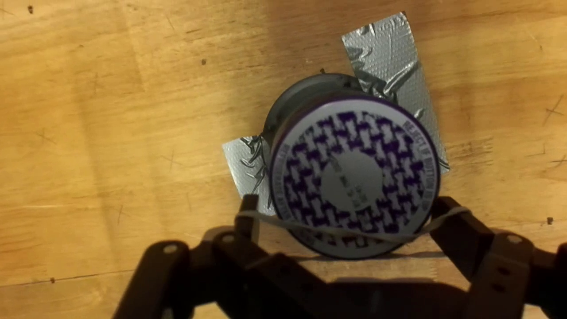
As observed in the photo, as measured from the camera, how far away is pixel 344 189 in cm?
13.9

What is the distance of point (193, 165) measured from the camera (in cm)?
26.8

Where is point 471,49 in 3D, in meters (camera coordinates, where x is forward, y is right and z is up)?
(0.234, 0.134, 0.080)

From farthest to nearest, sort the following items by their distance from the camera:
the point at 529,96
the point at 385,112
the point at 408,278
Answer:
1. the point at 408,278
2. the point at 529,96
3. the point at 385,112

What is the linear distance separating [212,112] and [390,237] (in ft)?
0.564

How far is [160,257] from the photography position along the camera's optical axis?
0.334 feet

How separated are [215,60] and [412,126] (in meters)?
0.171

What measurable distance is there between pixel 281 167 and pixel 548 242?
245 mm

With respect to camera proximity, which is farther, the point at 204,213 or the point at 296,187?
the point at 204,213

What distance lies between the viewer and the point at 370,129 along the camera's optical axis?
13.2cm

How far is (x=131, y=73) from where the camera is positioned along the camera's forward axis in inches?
10.16

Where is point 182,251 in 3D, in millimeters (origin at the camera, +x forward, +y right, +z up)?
(106, -33, -30)

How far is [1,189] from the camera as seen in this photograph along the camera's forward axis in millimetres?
287

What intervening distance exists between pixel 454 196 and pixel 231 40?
210 millimetres

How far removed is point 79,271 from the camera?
29.5 centimetres

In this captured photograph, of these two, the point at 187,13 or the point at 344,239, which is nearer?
the point at 344,239

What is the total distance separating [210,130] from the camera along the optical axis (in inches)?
10.29

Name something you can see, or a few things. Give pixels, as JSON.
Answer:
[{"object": "rubber band", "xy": [398, 239]}]
